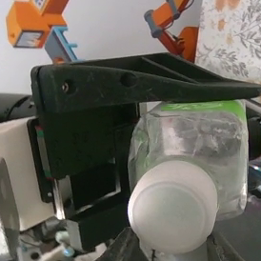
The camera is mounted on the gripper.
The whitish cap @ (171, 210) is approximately 3.1 cm in width.
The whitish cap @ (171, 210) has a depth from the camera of 13.2 cm.
